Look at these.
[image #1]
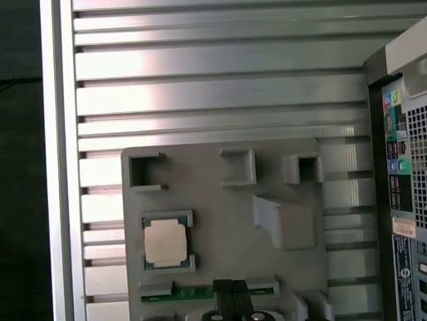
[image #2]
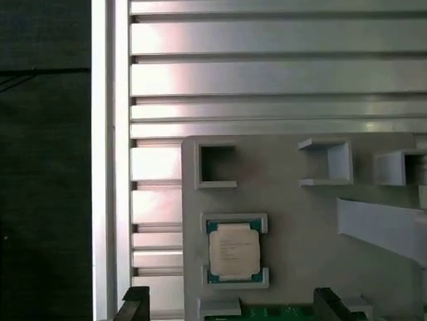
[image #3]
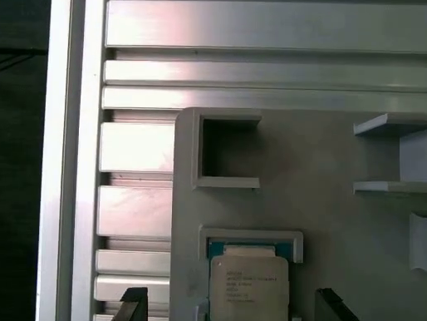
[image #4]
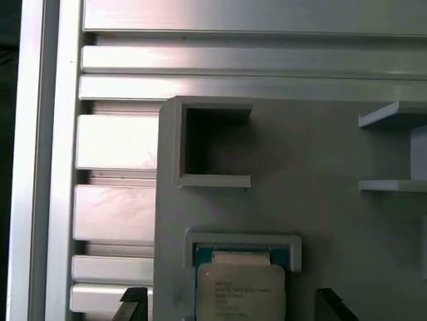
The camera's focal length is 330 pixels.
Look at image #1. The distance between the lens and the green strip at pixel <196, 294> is 0.34 m.
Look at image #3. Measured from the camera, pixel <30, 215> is 1.04 m away.
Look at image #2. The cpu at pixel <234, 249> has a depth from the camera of 0.28 m.
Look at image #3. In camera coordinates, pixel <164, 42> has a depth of 0.21 m.
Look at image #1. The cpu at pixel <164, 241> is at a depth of 0.34 m.
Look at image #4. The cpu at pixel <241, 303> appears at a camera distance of 0.16 m.
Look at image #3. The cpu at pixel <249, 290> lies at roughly 0.18 m from the camera.
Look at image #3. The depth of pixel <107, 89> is 0.21 m.
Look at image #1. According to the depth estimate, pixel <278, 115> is 0.37 m from the camera.
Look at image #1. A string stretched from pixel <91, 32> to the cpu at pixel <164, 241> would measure 0.25 m.
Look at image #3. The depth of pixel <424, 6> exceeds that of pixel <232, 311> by 0.03 m.
